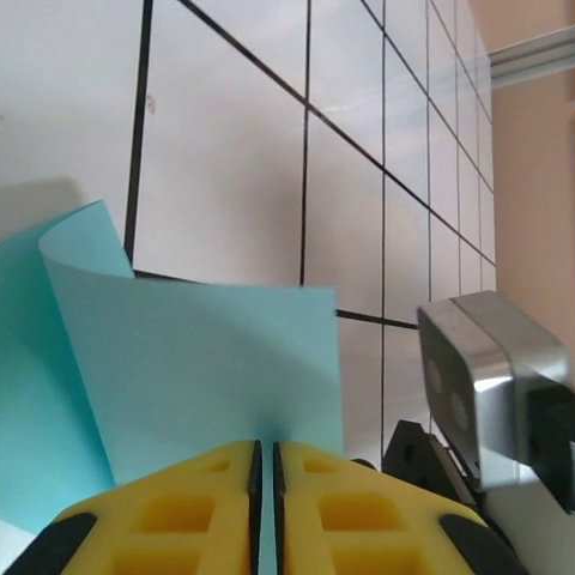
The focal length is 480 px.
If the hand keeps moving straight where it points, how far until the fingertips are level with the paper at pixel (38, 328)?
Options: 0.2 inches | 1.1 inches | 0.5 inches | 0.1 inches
1.1 inches
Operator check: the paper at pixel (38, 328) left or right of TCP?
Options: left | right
left
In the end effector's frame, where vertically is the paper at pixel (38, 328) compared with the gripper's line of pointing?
0.5 inches up.
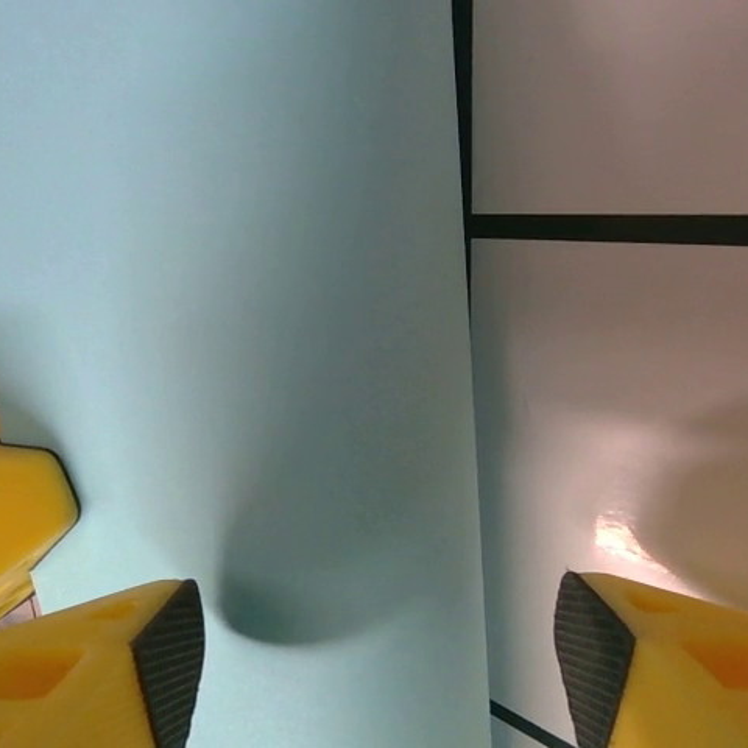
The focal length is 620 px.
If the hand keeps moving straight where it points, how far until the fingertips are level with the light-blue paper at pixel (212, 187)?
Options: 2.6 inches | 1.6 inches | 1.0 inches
1.0 inches
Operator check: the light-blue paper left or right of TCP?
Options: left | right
left
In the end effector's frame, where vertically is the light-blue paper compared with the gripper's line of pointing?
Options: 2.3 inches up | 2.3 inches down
2.3 inches up
